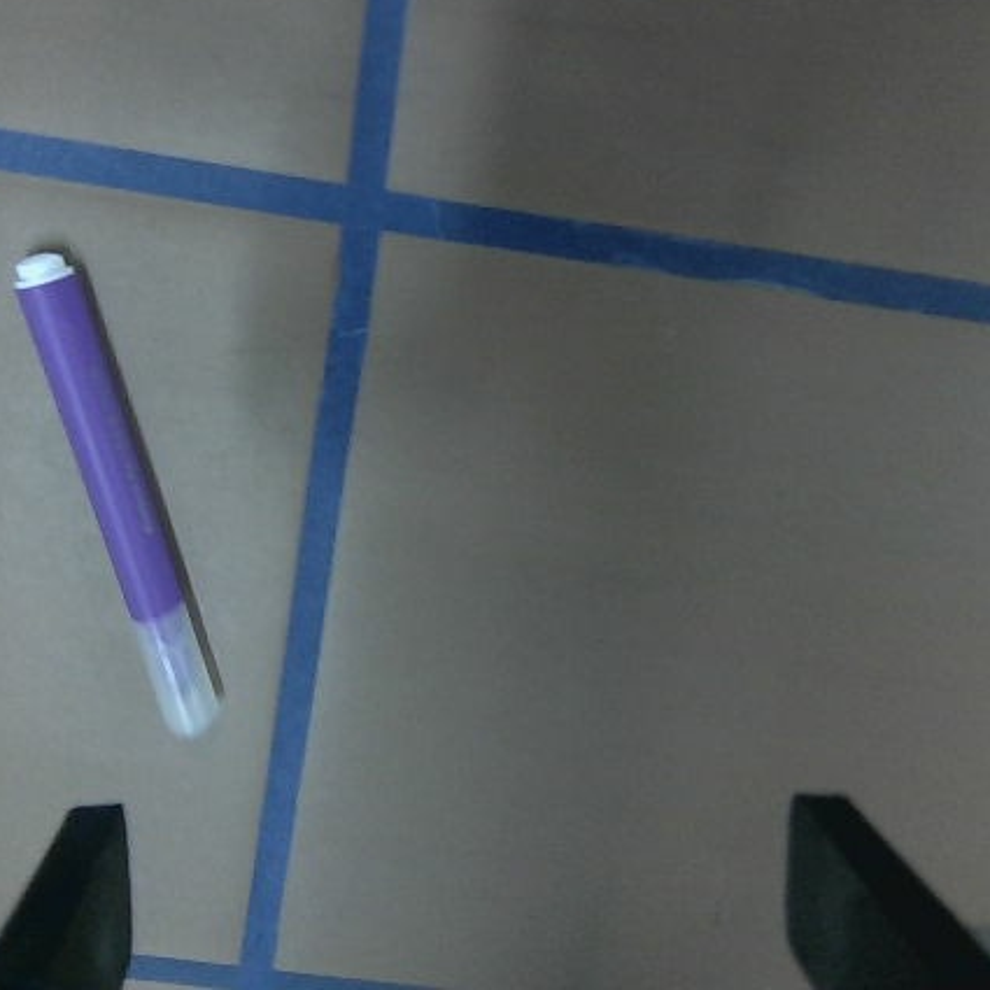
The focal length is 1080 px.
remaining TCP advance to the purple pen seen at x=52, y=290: 0.115 meters.
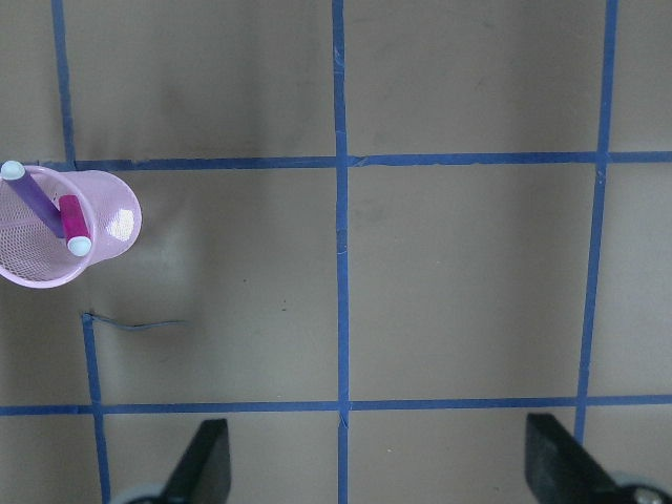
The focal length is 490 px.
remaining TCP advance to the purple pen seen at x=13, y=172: 0.183 meters.
